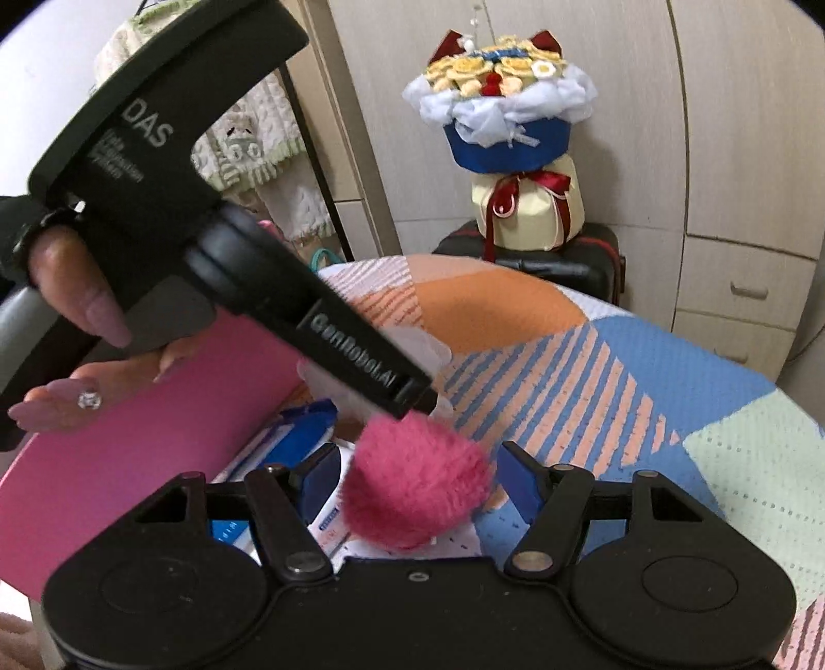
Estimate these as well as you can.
The pink pompom has a width of 0.054 meters.
From the viewpoint of this photo, the pink pompom is 0.144 meters away.
The real-world distance between the large pink envelope seen at (96,464) and the pink pompom seen at (416,480) is approximately 0.170 meters.
